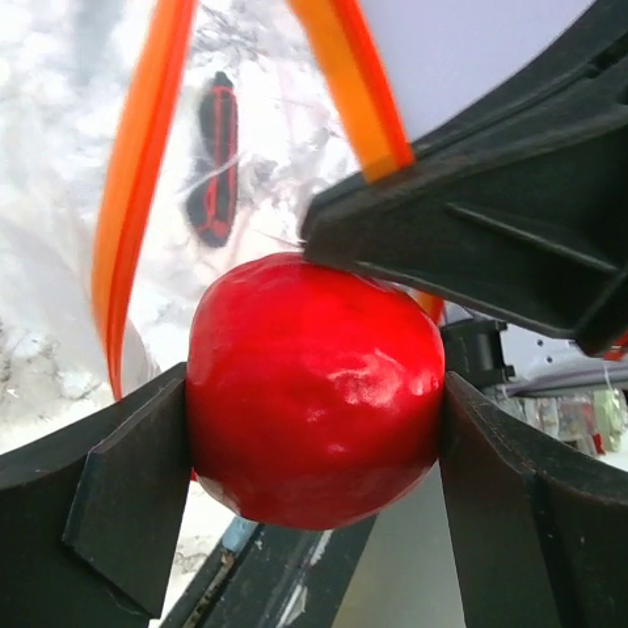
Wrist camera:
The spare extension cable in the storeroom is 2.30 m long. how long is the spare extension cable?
2.30 m
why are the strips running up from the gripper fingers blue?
They're not blue, they're orange.
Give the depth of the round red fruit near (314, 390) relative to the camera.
113mm
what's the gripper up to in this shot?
It seems to be grasping a round, shiny red object.
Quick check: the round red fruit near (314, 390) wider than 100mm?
no
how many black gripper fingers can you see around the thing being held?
There are three black fingers around it.
